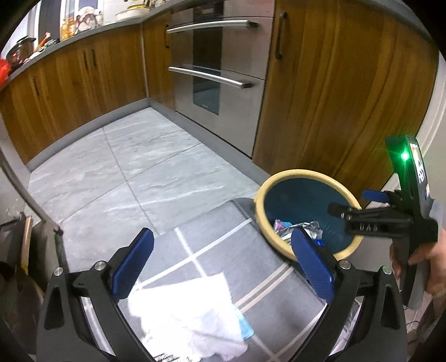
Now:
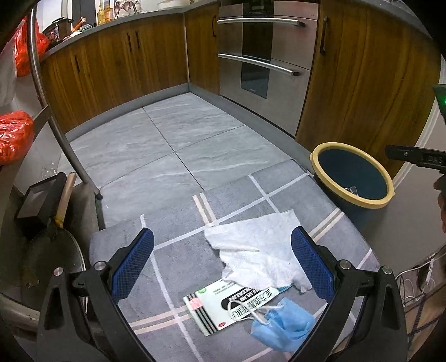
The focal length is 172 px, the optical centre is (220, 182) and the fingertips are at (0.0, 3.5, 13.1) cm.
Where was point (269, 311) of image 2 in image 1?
out of view
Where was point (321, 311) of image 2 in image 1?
out of view
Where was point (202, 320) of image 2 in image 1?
out of view
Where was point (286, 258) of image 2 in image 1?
[206, 331]
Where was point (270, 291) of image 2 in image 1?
[190, 358]
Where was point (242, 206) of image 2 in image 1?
[166, 268]
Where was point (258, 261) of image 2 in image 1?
[178, 330]
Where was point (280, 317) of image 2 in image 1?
out of view
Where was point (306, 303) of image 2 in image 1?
out of view
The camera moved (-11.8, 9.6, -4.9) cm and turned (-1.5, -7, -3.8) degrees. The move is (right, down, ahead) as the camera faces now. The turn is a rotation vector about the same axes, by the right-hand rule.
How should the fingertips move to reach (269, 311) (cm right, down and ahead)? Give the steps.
In image 1: out of view, so can't triangulate
Depth ≈ 17.2 cm
Right of the camera ≈ 6.4 cm
Down from the camera ≈ 16.8 cm
From the fingertips = (right, down, depth) − fingertips = (6.4, 16.8, 17.2) − (0.0, 3.5, 13.1) = (6.4, 13.3, 4.1) cm
If I closed now, would that point be between the fingertips? no
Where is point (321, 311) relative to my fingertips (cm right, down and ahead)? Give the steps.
In image 1: out of view, so can't triangulate
Depth ≈ 18.6 cm
Right of the camera ≈ 16.7 cm
Down from the camera ≈ 21.3 cm
From the fingertips = (right, down, depth) − fingertips = (16.7, 21.3, 18.6) − (0.0, 3.5, 13.1) = (16.7, 17.8, 5.5) cm
If I closed now, would that point be between the fingertips? no
